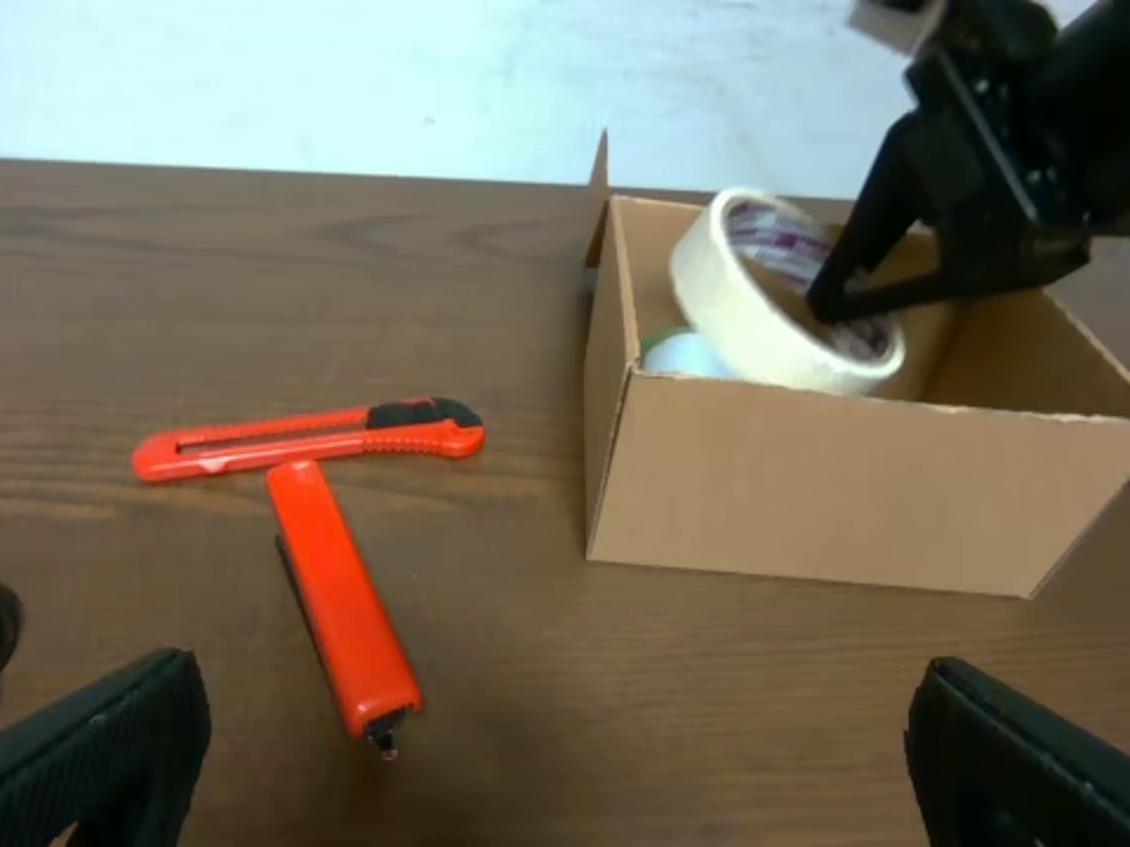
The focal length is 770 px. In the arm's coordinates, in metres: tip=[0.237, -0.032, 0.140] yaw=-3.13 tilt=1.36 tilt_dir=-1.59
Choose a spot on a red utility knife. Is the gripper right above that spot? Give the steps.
Red utility knife: pixel (431, 424)
Spot straight below the gripper: below the image
Error right in the image ≈ -0.040 m
Error up in the image ≈ 0.221 m
Image right, in the arm's axes = (cos(yaw), sin(yaw)) = (cos(-3.13), sin(-3.13)) = (-1.000, -0.012)
Image up, in the arm's axes = (-sin(yaw), cos(yaw)) = (0.012, -1.000)
Move = error right × image right + error up × image up = -0.040 × (-1.000, -0.012) + 0.221 × (0.012, -1.000) = (0.043, -0.221) m
New position = tip + move = (0.237, -0.032) + (0.043, -0.221) = (0.280, -0.253) m
Length of the move = √(0.043² + (-0.221)²) = 0.225 m
Lined up (within 0.02 m)? 0.225 ≥ 0.02, so no
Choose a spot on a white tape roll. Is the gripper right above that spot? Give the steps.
White tape roll: pixel (749, 227)
Spot straight below the gripper: below the image
Error right in the image ≈ 0.086 m
Error up in the image ≈ 0.245 m
Image right, in the arm's axes = (cos(yaw), sin(yaw)) = (cos(-3.13), sin(-3.13)) = (-1.000, -0.012)
Image up, in the arm's axes = (-sin(yaw), cos(yaw)) = (0.012, -1.000)
Move = error right × image right + error up × image up = 0.086 × (-1.000, -0.012) + 0.245 × (0.012, -1.000) = (-0.083, -0.246) m
New position = tip + move = (0.237, -0.032) + (-0.083, -0.246) = (0.154, -0.278) m
Length of the move = √((-0.083)² + (-0.246)²) = 0.260 m
Lined up (within 0.02 m)? 0.260 ≥ 0.02, so no
